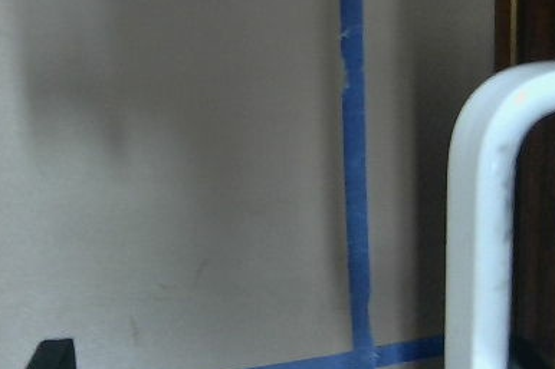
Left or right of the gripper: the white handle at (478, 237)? right
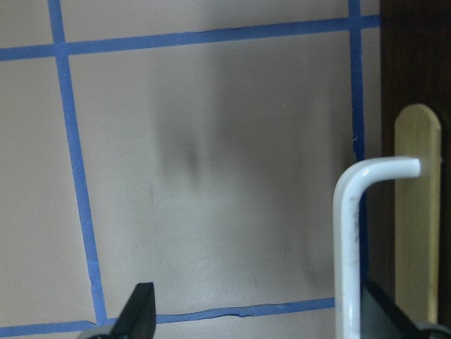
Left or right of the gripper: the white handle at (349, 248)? right
